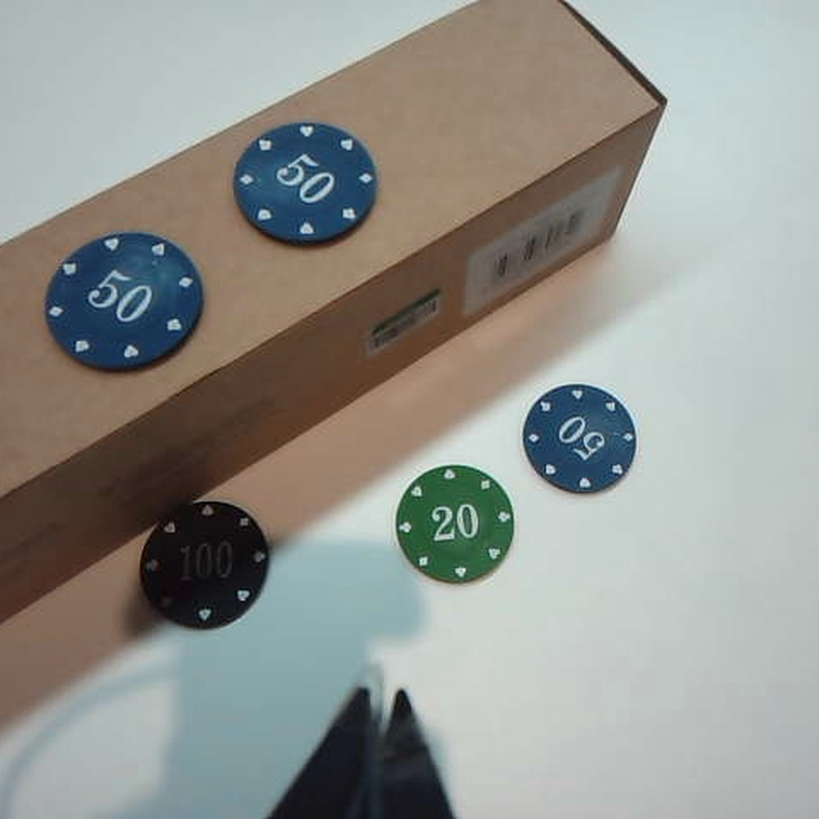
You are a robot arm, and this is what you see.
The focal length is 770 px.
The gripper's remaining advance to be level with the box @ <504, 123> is 6.9 in.
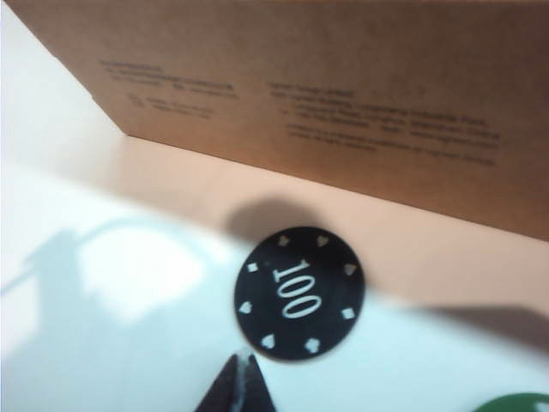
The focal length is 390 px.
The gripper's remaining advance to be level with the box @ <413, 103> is 0.8 in.
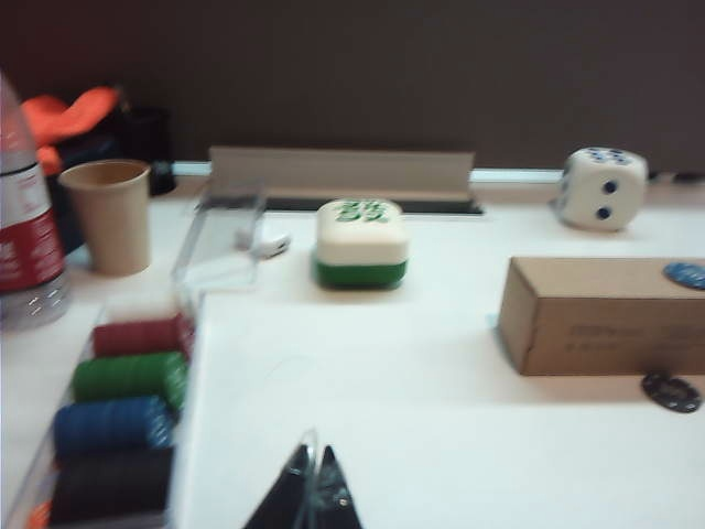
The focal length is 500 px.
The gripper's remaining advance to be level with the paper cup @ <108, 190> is 13.9 in.
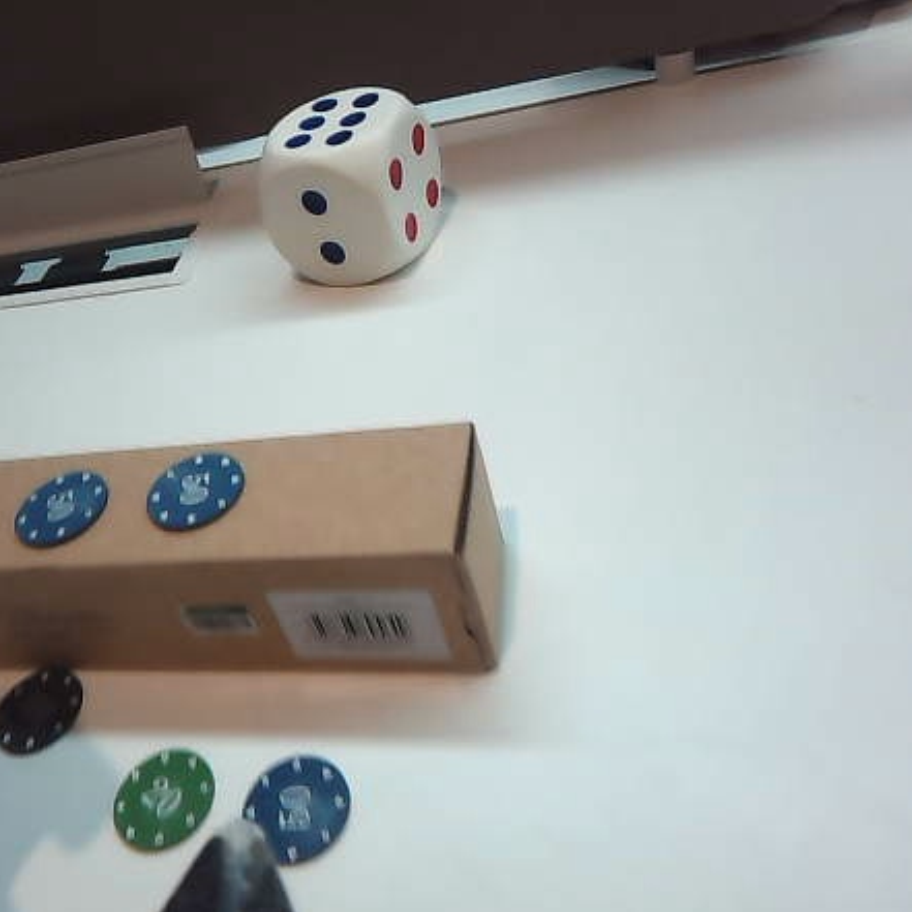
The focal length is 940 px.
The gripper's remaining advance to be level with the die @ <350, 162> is 17.6 in.
